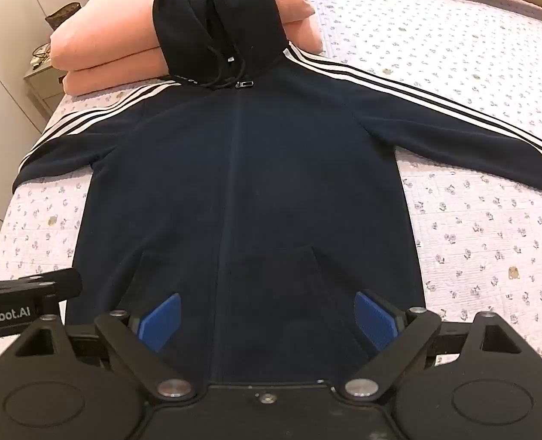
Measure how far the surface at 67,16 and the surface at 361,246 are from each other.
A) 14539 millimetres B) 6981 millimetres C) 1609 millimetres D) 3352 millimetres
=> C) 1609 millimetres
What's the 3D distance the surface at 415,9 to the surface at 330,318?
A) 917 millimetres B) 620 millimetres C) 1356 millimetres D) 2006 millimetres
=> A) 917 millimetres
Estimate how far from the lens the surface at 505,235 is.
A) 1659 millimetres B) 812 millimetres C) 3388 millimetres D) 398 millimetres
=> D) 398 millimetres
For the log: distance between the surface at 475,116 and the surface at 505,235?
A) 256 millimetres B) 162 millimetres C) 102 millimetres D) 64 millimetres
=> A) 256 millimetres
